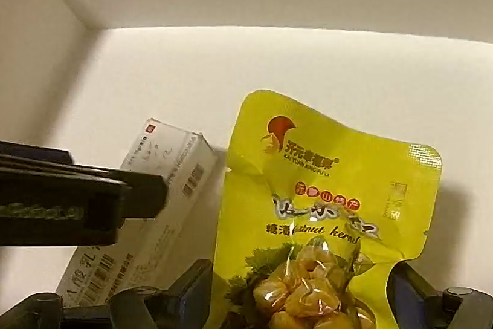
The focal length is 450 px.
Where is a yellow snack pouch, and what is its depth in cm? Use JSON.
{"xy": [325, 206], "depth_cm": 14.7}
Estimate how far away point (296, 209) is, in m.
0.145
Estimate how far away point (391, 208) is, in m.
0.148
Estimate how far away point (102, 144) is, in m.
0.281
